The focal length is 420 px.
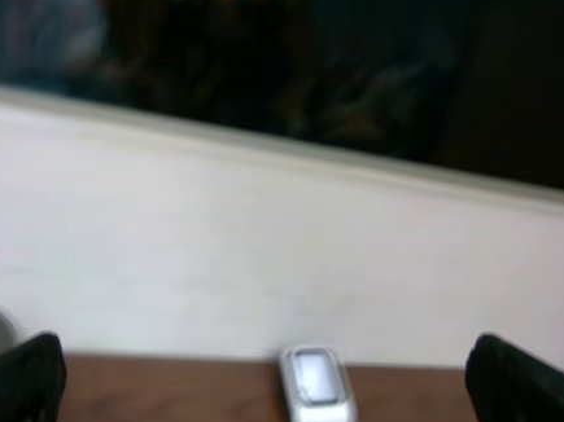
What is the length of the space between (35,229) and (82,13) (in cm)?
30.4

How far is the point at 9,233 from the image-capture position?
0.54 metres

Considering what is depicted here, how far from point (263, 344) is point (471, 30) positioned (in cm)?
63.0

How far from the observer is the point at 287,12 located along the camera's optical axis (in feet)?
2.06

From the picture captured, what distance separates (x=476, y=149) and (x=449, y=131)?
7.2 cm

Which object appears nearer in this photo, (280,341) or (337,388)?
(337,388)

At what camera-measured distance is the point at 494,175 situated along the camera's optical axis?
0.81 meters

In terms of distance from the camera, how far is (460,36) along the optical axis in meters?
0.70

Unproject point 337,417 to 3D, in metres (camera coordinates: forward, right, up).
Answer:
(0.594, 0.078, -0.290)

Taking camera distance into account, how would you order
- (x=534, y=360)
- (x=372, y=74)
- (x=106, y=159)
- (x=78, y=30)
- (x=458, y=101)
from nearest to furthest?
(x=534, y=360) < (x=106, y=159) < (x=78, y=30) < (x=372, y=74) < (x=458, y=101)

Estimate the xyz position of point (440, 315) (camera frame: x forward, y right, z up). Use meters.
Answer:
(0.779, 0.287, -0.190)

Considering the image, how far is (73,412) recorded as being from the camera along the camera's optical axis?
0.55m

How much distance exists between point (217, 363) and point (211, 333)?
0.06m

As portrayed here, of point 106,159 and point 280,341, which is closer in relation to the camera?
point 106,159

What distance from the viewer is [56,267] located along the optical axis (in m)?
0.57

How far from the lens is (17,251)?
55.2 centimetres

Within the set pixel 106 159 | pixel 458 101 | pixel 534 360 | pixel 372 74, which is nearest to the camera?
pixel 534 360

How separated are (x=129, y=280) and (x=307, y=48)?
0.45 m

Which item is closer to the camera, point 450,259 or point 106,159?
point 106,159

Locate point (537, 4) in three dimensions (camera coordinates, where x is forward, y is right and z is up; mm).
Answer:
(710, 425, 344)

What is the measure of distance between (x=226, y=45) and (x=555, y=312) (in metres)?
0.80

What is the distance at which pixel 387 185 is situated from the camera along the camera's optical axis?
0.63 metres

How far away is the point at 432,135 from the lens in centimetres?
76.2
